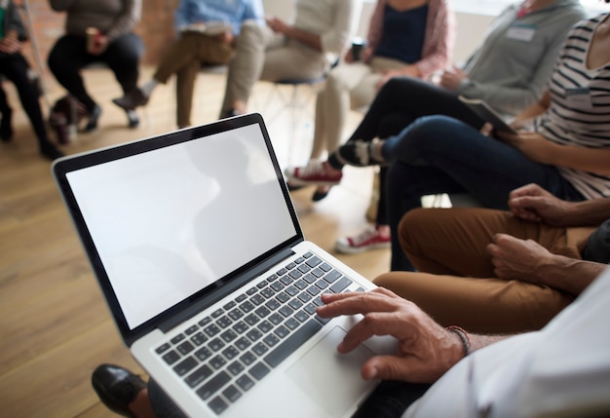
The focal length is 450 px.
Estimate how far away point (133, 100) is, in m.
2.23
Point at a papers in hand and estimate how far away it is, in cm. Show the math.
Pixel: (487, 114)
Edge pixels: (460, 95), (515, 133)
Span in pixels = √((515 - 460)² + (133 - 95)²) = 67 px
Actual span ≈ 16.3 cm
Depth = focal length · actual span / span in pixels = 450 · 16.3 / 67 = 109.5 cm
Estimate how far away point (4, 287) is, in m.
1.28
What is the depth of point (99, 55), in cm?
220.0
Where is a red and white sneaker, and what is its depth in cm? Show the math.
Pixel: (362, 242)
Edge pixels: (335, 247), (389, 237)
Span in pixels = √((389 - 335)² + (247 - 237)²) = 55 px
Actual span ≈ 19.3 cm
Depth = focal length · actual span / span in pixels = 450 · 19.3 / 55 = 157.9 cm
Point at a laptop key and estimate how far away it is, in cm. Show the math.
Pixel: (292, 343)
Edge pixels: (267, 363), (319, 323)
Span in pixels = √((319 - 267)² + (363 - 323)²) = 66 px
Actual span ≈ 9.2 cm
Depth = focal length · actual span / span in pixels = 450 · 9.2 / 66 = 62.7 cm
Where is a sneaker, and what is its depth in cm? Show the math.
Pixel: (313, 174)
Edge pixels: (285, 172), (342, 175)
Span in pixels = √((342 - 285)² + (175 - 172)²) = 57 px
Actual span ≈ 20.0 cm
Depth = focal length · actual span / span in pixels = 450 · 20.0 / 57 = 157.9 cm
